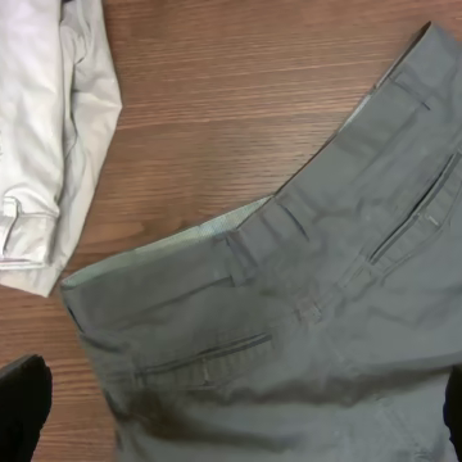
Input: Without any mirroring error, which side of the gripper does the slit back pocket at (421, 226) show up on in the camera image, right or left?
Output: right
Input: In the camera view, which side of the slit back pocket, right or left, faces toward the gripper?
Output: left
